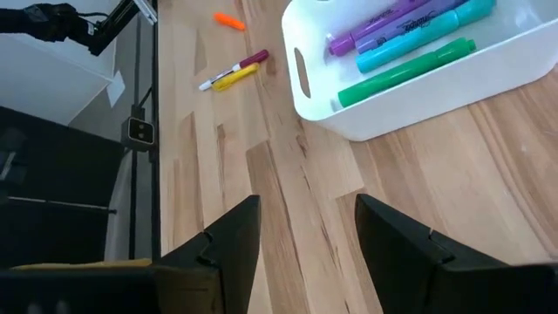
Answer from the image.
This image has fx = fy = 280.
What is the fingertip distance to the purple marker seen at (417, 17)?

Distance is 240 mm.

Where's the red marker seen at (262, 55) relative to the claw, left or right?

For the red marker seen at (262, 55), it's left.

Which of the orange marker seen at (223, 18) and the white cap sits nearer to my fingertips?

Should be the white cap.

how far ahead along the gripper direction is the red marker seen at (262, 55)

Approximately 315 mm.

